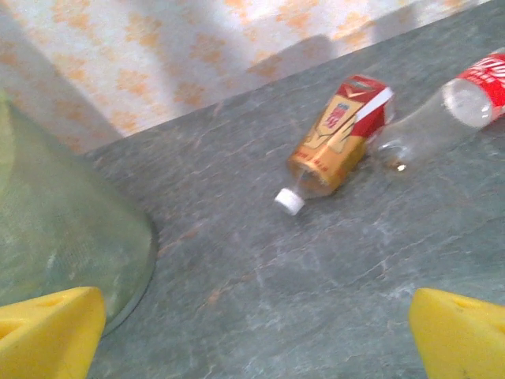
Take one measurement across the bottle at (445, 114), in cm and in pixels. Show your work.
True size ≈ 5.8 cm
Edges: (432, 95), (463, 139)
Apparent size = √((463 − 432)² + (139 − 95)²) = 54 px
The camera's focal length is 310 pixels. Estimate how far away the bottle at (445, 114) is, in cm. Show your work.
Distance = focal length × true size / apparent size = 310 × 5.8 / 54 = 33.3 cm
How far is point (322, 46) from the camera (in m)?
0.482
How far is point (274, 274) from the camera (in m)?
0.352
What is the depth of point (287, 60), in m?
0.497
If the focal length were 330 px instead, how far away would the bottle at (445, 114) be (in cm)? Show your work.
Distance = focal length × true size / apparent size = 330 × 5.8 / 54 = 35.4 cm
